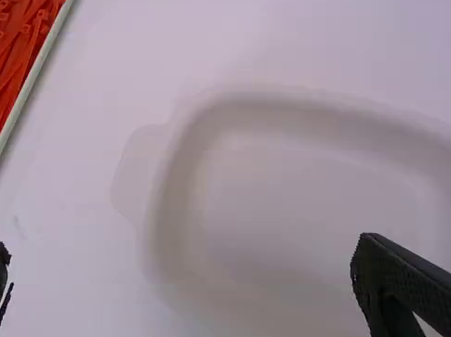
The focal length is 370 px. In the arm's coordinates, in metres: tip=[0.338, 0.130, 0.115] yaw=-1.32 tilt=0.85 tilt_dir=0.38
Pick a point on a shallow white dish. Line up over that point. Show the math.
Shallow white dish: at (299, 196)
Going straight down, the gripper lands at: (217, 266)
Error right in the picture ≈ 0.055 m
Error up in the picture ≈ 0.043 m
Picture right, in the arm's axes = (cos(yaw), sin(yaw)) = (cos(-1.32), sin(-1.32)) = (0.248, -0.969)
Picture up, in the arm's axes = (-sin(yaw), cos(yaw)) = (0.969, 0.248)
Move = error right × picture right + error up × picture up = 0.055 × (0.248, -0.969) + 0.043 × (0.969, 0.248) = (0.055, -0.043) m
New position = tip + move = (0.338, 0.130) + (0.055, -0.043) = (0.393, 0.087) m
Distance to move = √(0.055² + (-0.043)²) = 0.070 m
Lined up before moving (within 0.02 m)? 0.070 ≥ 0.02, so no
